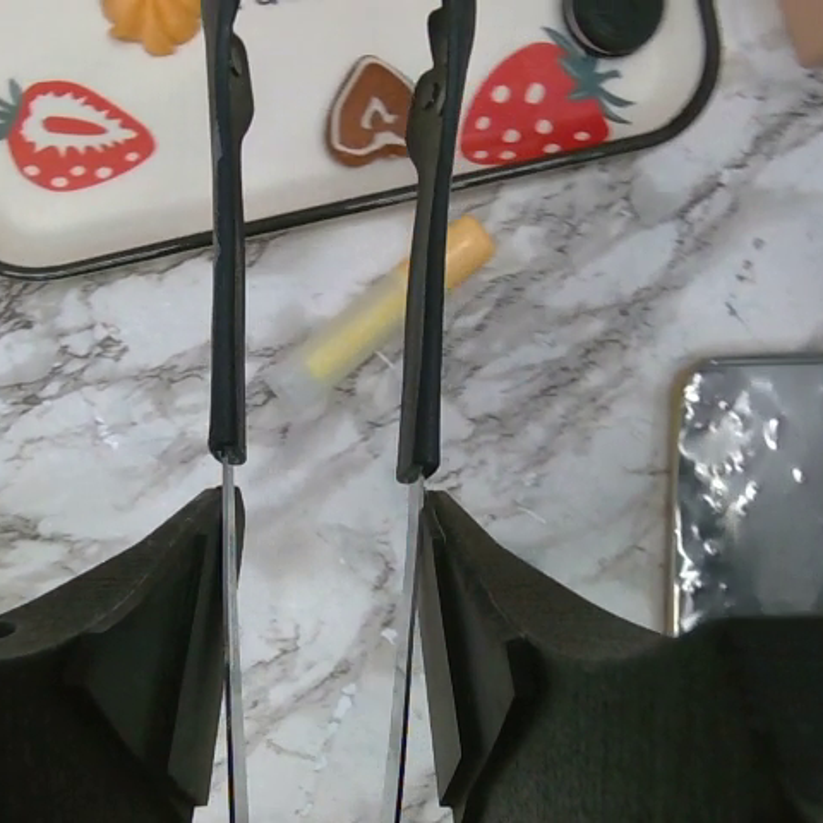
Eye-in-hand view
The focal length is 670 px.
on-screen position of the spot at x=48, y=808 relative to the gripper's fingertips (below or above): below
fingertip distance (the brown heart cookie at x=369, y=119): 21 centimeters
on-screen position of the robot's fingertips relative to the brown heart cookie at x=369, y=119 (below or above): below
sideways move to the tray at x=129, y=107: 9 centimeters left
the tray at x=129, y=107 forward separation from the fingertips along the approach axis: 21 centimeters
